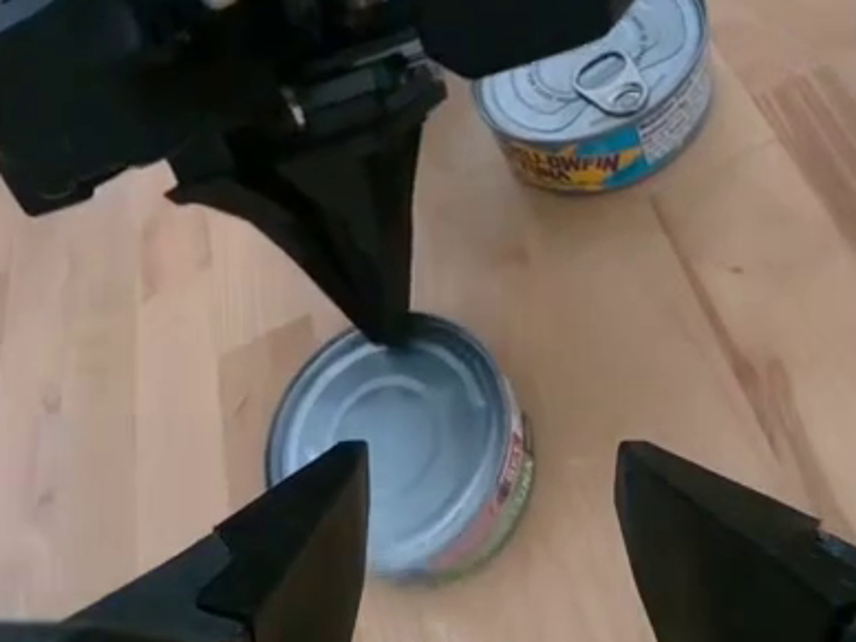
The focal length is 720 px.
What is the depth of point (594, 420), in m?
0.23
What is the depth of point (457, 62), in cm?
15.3
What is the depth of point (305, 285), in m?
0.31
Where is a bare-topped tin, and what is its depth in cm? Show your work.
Pixel: (409, 446)
Edge pixels: (312, 359), (511, 533)
Span in the image = √((511 - 312)² + (533 - 359)²) = 264 px
Physical span ≈ 8.8 cm
Distance = focal length × physical span / span in the image = 720 × 8.8 / 264 = 24.0 cm
